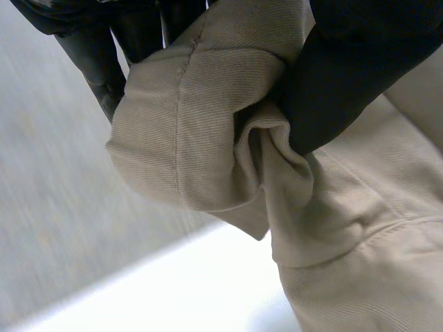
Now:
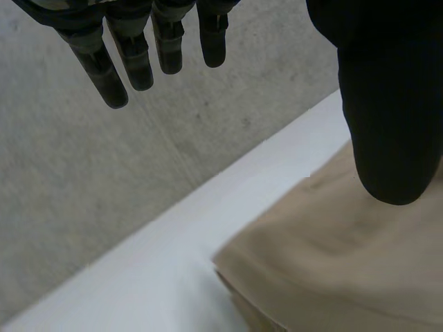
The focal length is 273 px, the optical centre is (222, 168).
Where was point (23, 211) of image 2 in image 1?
[34, 237]
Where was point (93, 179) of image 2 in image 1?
[101, 217]
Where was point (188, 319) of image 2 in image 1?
out of view
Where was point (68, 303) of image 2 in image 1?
out of view
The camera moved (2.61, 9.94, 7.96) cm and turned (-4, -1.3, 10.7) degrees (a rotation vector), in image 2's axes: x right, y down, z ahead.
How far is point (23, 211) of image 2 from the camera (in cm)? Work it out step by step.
In image 1: (34, 237)
Lens distortion: small
With the camera's turn undone = (34, 237) rotated by (4, 1.3, -10.7) degrees = (60, 248)
Disparity in x = 60 - 23 = 37 px
Pixels from centre = 60 - 222 = -162 px
Depth = (focal length * move right - pixels from centre * move ahead) / disparity = (273 * 2.61 - (-162) * 7.96) / 37 = (712.53 - (-1289.52)) / 37 = 2002.05 / 37 = 54.1 cm
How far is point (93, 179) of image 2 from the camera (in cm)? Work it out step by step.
In image 1: (101, 217)
Lens distortion: small
With the camera's turn undone = (101, 217) rotated by (4, 1.3, -10.7) degrees = (119, 218)
Disparity in y = 218 - 179 = 39 px
Pixels from centre = 218 - 168 = 50 px
Depth = (focal length * move down - pixels from centre * move ahead) / disparity = (273 * 9.94 - 50 * 7.96) / 39 = (2713.62 - 398) / 39 = 2315.62 / 39 = 59.4 cm
